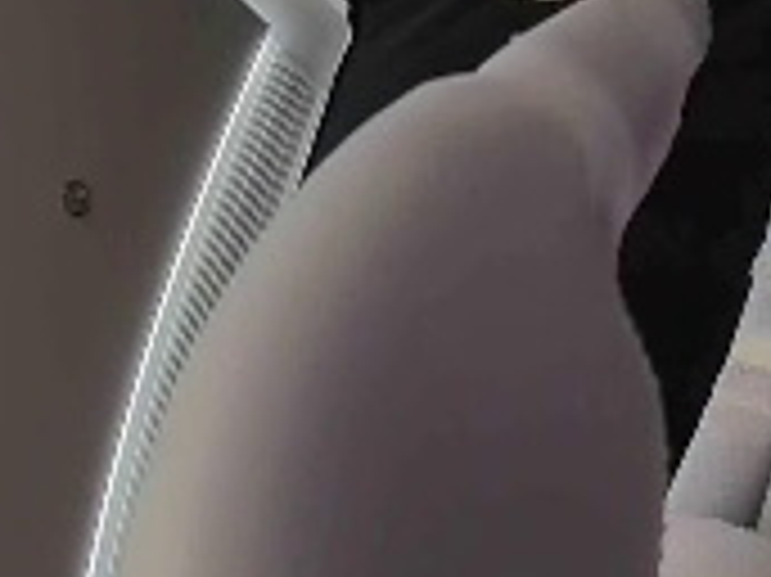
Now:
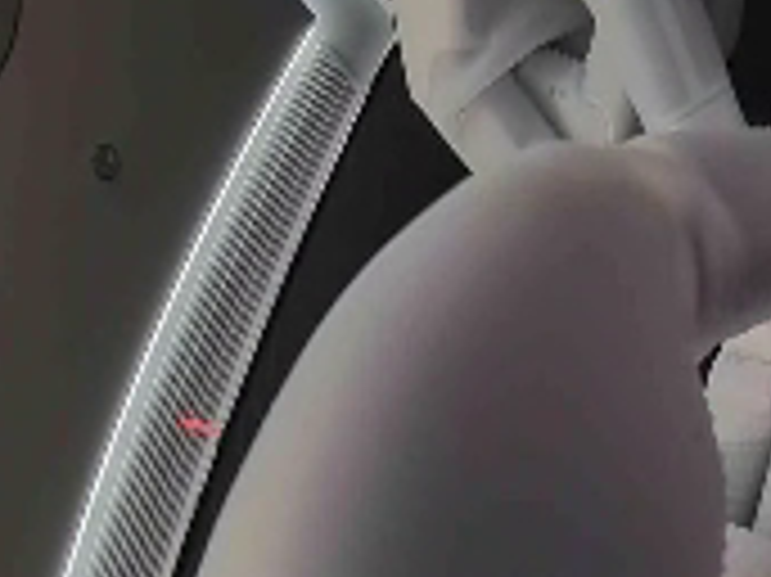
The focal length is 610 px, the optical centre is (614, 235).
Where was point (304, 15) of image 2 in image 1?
[258, 26]
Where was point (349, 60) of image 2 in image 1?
[307, 64]
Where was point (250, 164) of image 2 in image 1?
[219, 181]
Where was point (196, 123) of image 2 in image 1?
[161, 149]
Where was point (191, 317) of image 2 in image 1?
[176, 343]
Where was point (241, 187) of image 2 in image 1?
[212, 205]
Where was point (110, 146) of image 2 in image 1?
[78, 184]
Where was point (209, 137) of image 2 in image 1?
[176, 161]
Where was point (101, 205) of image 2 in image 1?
[75, 244]
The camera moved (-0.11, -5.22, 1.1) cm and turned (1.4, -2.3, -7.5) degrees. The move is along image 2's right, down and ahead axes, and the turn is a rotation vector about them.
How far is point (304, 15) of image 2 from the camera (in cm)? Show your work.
Same point in image 1: (258, 26)
Lens distortion: too large to triangulate
Depth: about 139.3 cm
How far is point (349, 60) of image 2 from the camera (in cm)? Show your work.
Same point in image 1: (307, 64)
Lens distortion: too large to triangulate
Depth: about 149.6 cm
